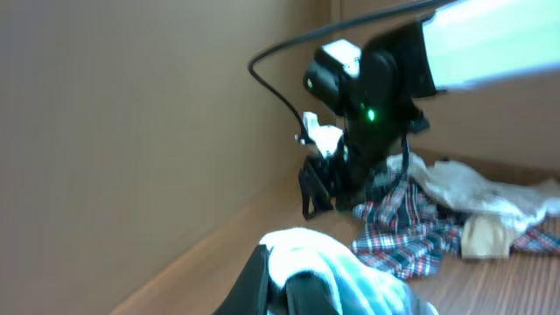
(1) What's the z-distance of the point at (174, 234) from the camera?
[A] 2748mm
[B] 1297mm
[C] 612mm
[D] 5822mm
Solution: C
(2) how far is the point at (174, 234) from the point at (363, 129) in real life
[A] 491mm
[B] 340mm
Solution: A
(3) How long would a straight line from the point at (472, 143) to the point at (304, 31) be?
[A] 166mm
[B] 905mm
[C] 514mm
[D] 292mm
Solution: C
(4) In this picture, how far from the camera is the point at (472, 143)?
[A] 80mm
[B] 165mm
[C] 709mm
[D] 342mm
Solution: C
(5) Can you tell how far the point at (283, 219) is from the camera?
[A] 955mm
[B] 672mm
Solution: B
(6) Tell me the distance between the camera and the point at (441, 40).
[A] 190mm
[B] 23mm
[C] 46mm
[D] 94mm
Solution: A
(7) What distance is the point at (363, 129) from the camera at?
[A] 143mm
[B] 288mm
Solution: B
